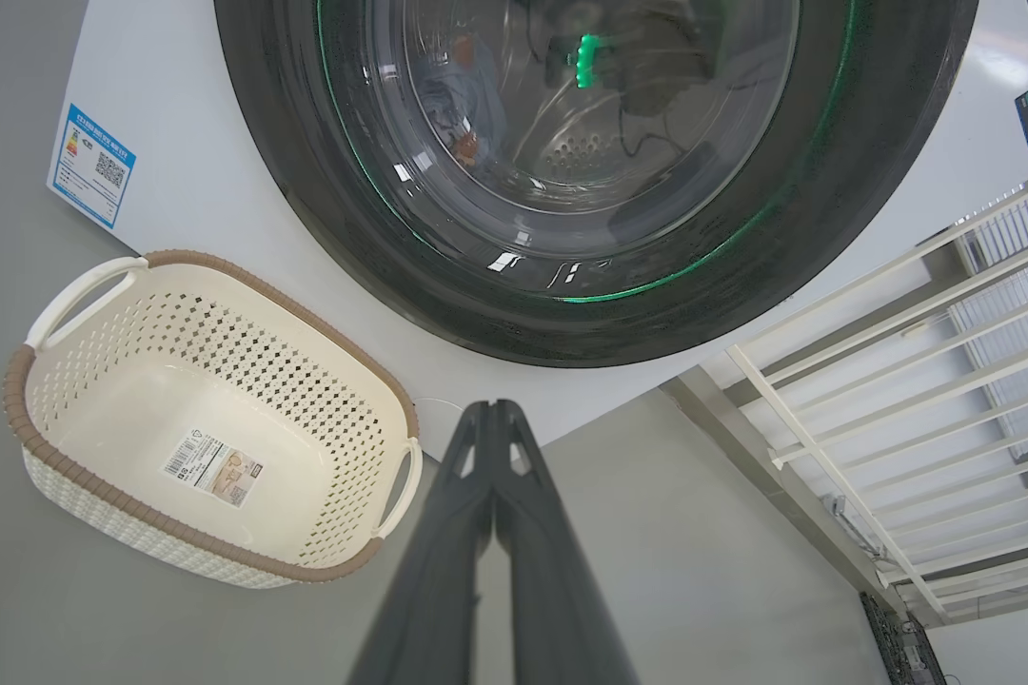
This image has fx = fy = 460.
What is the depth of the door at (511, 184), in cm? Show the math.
Physical span: about 43.7 cm
Edges: (277, 184), (899, 184)
Apparent span = 899 - 277 = 622 px
Distance from the camera = focal length * physical span / apparent span = 460 * 43.7 / 622 = 32.3 cm
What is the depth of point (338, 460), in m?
0.505
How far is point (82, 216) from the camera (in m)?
0.467
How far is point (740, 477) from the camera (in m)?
1.528
